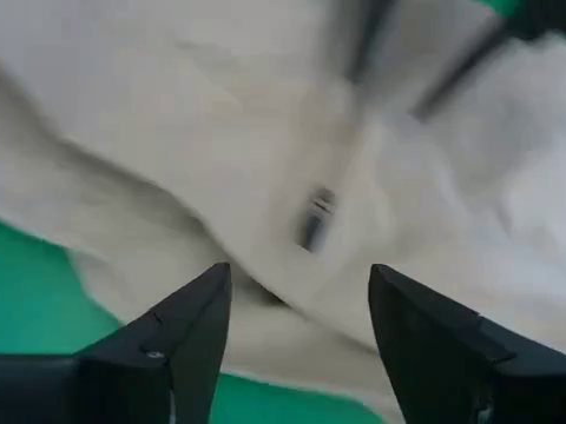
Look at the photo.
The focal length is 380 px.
Comparing pixel <488, 153> and pixel <186, 333>, the more distant object is pixel <488, 153>.
A string stretched from pixel <6, 113> to pixel <488, 153> would measure 11 inches.
Pixel <441, 360> lies at a distance from pixel <186, 333> of about 2 inches.
